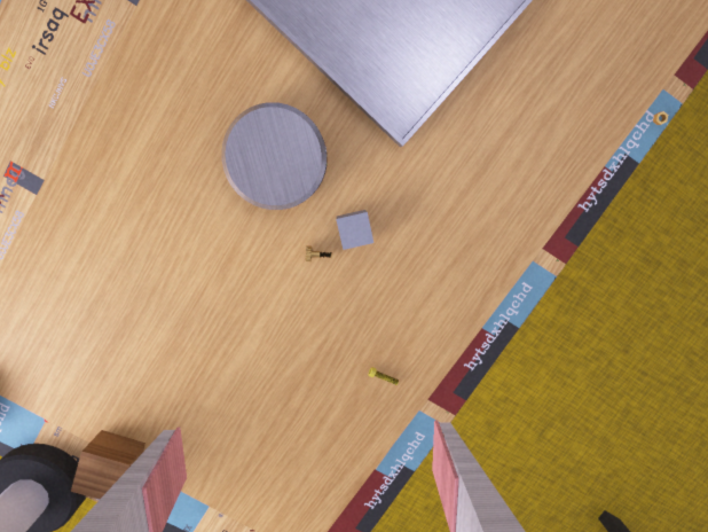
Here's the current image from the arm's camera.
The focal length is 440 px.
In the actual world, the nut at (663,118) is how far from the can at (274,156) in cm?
34.3
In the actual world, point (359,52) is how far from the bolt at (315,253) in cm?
17.5
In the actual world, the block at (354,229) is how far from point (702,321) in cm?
127.8
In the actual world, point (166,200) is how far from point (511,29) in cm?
33.2
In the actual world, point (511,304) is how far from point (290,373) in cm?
22.4
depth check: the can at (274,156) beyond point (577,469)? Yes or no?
no
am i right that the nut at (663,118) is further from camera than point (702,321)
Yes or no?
no
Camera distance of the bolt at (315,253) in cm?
39.9
